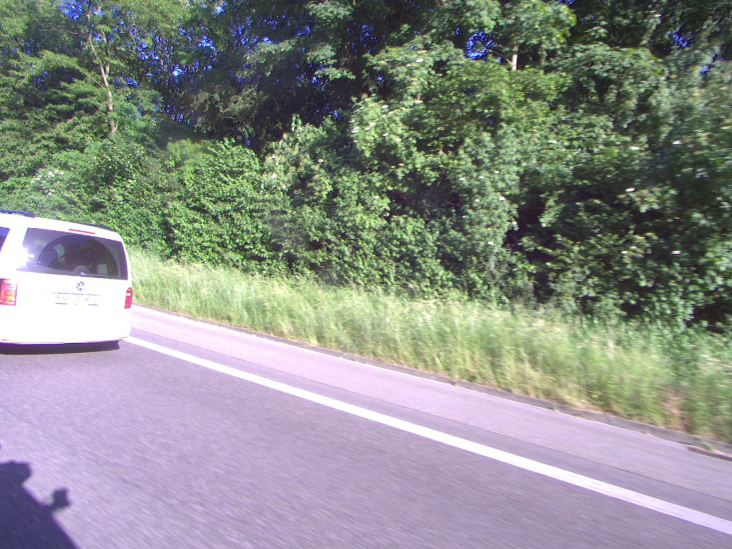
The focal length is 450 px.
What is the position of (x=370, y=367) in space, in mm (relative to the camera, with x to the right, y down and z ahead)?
(93, 1731, 8705)

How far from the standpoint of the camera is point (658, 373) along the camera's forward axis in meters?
7.09

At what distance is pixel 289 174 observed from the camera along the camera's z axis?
16.0m

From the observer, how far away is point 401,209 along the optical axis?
14.0 m

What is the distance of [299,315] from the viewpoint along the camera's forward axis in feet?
33.5

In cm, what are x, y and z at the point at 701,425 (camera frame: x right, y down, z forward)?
(464, 201, 602)

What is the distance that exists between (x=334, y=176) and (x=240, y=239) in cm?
469

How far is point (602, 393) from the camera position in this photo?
6772mm

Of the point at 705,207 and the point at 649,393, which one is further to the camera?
the point at 705,207

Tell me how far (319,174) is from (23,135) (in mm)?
28594

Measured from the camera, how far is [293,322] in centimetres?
1037

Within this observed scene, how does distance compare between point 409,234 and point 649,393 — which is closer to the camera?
point 649,393

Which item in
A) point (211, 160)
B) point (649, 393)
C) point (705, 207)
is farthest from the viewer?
point (211, 160)

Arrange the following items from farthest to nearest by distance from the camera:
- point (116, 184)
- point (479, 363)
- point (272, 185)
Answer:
1. point (116, 184)
2. point (272, 185)
3. point (479, 363)

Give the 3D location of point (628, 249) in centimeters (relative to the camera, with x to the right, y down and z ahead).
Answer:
(606, -57, 1018)

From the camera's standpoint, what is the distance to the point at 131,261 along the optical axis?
6.48 meters

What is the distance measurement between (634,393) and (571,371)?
93cm

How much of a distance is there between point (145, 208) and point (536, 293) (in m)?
17.3

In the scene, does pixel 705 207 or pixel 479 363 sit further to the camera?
pixel 705 207

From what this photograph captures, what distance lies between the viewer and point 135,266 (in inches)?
257

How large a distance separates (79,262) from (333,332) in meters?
5.31

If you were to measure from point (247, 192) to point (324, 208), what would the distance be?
12.3 ft

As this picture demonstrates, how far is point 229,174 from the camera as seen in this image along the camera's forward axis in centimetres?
1812
